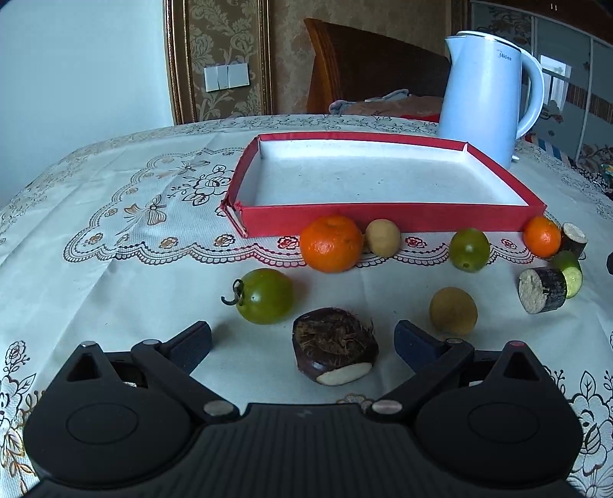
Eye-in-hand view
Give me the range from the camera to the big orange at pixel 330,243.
Approximately 18.7 centimetres.

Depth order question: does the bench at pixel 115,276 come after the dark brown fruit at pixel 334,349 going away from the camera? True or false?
True.

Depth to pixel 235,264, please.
Approximately 20.9 centimetres.

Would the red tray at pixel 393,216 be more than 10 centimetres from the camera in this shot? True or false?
True.

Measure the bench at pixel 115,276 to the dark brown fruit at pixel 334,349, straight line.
Approximately 18.2 centimetres.

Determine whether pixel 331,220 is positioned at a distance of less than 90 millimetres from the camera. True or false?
False.

